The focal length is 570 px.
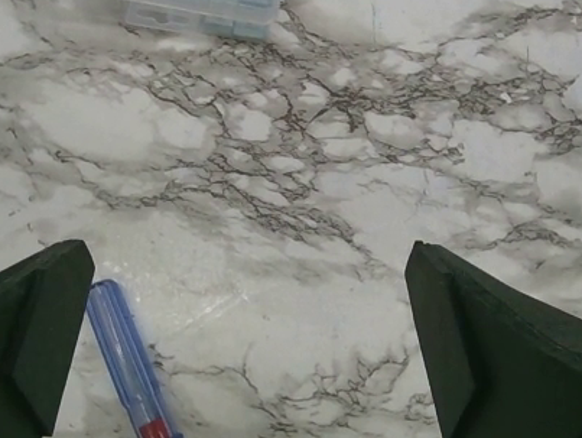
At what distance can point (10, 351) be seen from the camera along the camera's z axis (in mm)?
106

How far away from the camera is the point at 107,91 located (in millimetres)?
349

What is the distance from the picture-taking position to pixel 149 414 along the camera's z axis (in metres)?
0.298

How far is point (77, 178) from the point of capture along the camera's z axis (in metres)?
0.335

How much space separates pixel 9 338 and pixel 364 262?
26.0 centimetres

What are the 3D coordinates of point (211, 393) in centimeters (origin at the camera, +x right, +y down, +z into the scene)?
(-4.4, 9.7, 32.0)

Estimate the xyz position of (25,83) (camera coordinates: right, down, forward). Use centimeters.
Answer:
(-16.7, -8.5, 34.4)

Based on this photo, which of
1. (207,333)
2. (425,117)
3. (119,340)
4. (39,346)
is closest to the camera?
(39,346)

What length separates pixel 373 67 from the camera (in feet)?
1.230

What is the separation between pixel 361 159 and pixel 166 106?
0.419 ft

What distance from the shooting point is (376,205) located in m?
0.354

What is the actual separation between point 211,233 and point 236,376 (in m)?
0.083

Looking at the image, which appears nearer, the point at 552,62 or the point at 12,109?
the point at 12,109

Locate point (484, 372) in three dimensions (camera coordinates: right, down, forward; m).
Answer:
(0.035, 0.027, 0.104)

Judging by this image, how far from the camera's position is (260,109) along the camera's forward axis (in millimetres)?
359

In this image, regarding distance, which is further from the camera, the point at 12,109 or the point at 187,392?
the point at 12,109

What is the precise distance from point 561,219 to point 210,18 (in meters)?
0.255

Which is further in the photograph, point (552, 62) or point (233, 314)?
point (552, 62)

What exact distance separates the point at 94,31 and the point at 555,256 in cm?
32.8

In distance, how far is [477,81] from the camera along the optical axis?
0.382 meters

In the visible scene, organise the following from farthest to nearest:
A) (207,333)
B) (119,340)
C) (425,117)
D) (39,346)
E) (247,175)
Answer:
(425,117)
(247,175)
(207,333)
(119,340)
(39,346)

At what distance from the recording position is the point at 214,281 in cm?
33.3

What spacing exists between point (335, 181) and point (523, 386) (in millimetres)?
271
